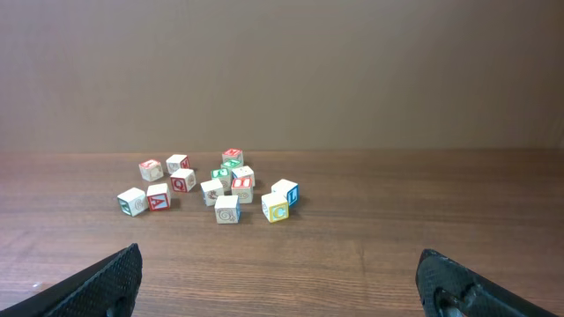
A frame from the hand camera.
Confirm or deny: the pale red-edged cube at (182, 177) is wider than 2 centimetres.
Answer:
Yes
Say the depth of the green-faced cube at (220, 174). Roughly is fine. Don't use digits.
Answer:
Forty-eight centimetres
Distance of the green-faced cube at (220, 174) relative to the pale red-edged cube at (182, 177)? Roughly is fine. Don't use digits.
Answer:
Seven centimetres
